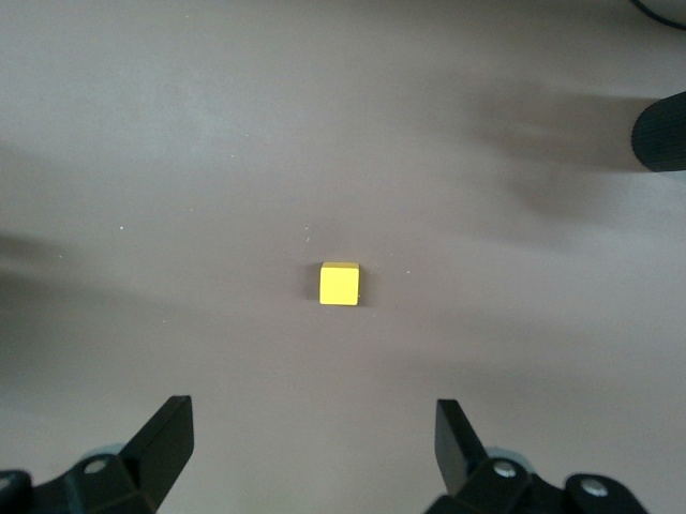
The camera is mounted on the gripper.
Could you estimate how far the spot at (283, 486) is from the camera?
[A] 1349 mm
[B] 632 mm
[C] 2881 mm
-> [B]
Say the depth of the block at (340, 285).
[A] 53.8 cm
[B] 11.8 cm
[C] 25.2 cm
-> [A]
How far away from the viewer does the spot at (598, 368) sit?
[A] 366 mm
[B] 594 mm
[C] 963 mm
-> [B]
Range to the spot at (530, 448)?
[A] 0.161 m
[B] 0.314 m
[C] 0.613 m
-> [C]
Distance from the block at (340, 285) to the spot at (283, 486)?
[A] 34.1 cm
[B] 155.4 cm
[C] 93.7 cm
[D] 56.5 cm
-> [A]
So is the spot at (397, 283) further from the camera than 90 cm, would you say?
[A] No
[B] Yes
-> [A]
